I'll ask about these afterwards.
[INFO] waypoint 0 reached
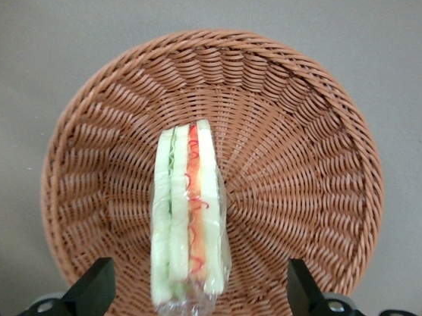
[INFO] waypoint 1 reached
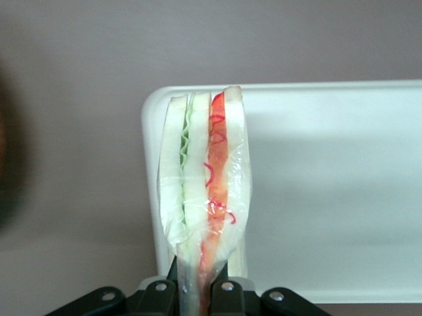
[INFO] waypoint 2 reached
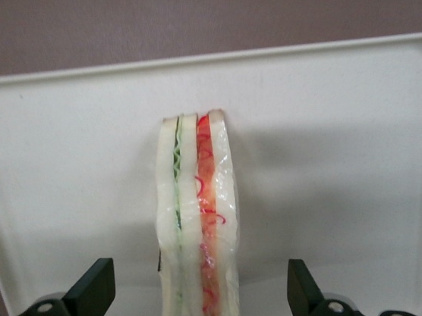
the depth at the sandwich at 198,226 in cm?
16.8
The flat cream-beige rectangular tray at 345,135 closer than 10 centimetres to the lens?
no
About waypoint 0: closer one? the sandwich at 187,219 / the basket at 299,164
sandwich
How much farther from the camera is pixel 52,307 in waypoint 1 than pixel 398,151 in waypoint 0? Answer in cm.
10.2
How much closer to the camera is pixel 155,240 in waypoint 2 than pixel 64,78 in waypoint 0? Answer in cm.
5.4
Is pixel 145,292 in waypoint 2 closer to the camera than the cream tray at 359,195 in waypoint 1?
yes
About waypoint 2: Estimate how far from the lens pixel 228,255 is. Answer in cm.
17.1
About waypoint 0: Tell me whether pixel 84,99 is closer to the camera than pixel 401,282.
yes
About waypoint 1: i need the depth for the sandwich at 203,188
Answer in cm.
13.6
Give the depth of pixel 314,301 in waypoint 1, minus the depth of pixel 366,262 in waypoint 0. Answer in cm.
11.5
